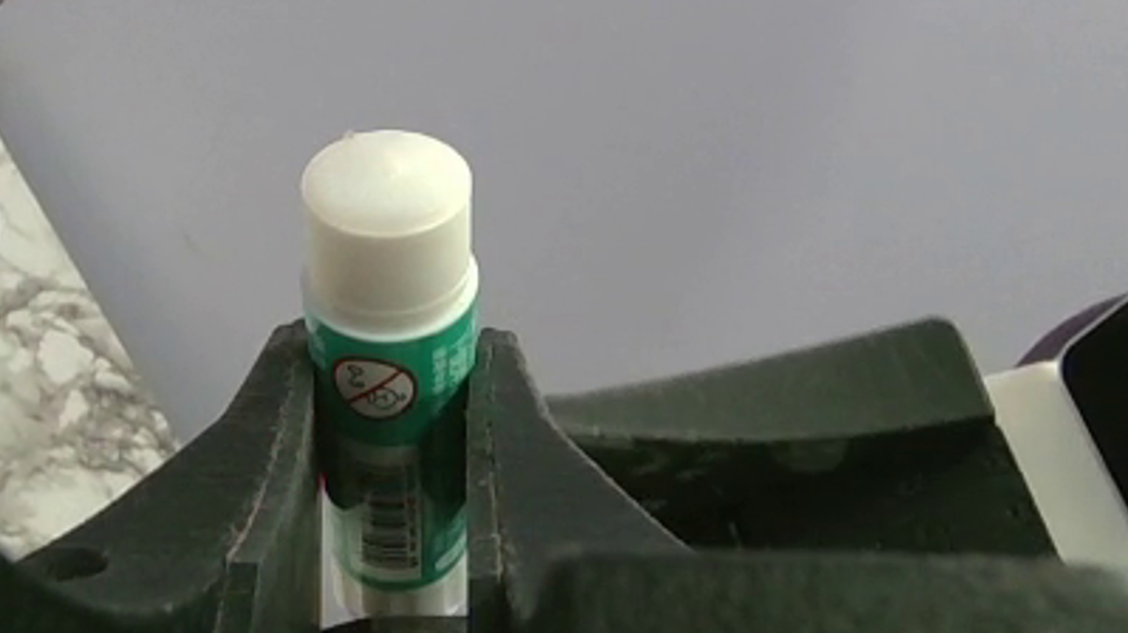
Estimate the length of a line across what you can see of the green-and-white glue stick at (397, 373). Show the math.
Real size ≈ 1.7 cm
Edge pixels: (318, 373), (467, 373)
Apparent size = 467 − 318 = 149 px
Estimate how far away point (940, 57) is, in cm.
70.3
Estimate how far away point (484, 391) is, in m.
0.119
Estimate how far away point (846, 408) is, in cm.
19.7
